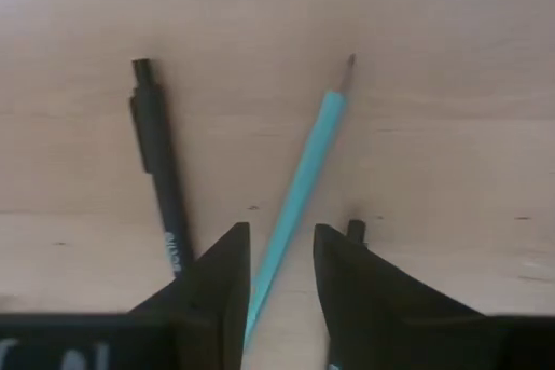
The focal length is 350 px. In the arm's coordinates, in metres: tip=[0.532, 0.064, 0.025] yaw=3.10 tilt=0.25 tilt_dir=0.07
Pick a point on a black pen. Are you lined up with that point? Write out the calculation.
Black pen: pixel (149, 109)
Where the gripper would land: (298, 204)
Offset right in the image: about -0.054 m
Offset up in the image: about 0.034 m
Image right, in the arm's axes = (cos(yaw), sin(yaw)) = (cos(3.10), sin(3.10)) = (-0.999, 0.042)
Image up, in the arm's axes = (-sin(yaw), cos(yaw)) = (-0.042, -0.999)
Move = offset right * image right + offset up * image up = -0.054 * (-0.999, 0.042) + 0.034 * (-0.042, -0.999) = (0.053, -0.036) m
Goal = tip + move = (0.532, 0.064) + (0.053, -0.036) = (0.585, 0.028) m
Length of the move = sqrt(0.053^2 + (-0.036)^2) = 0.064 m
Lined up (within 0.02 m)? 0.064 >= 0.02, so no
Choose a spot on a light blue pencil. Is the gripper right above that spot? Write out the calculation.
Light blue pencil: pixel (321, 136)
Where the gripper would land: (298, 204)
Offset right in the image: about 0.006 m
Offset up in the image: about 0.026 m
Image right, in the arm's axes = (cos(yaw), sin(yaw)) = (cos(3.10), sin(3.10)) = (-0.999, 0.042)
Image up, in the arm's axes = (-sin(yaw), cos(yaw)) = (-0.042, -0.999)
Move = offset right * image right + offset up * image up = 0.006 * (-0.999, 0.042) + 0.026 * (-0.042, -0.999) = (-0.007, -0.026) m
Goal = tip + move = (0.532, 0.064) + (-0.007, -0.026) = (0.525, 0.038) m
Length of the move = sqrt((-0.007)^2 + (-0.026)^2) = 0.027 m
Lined up (within 0.02 m)? 0.027 >= 0.02, so no
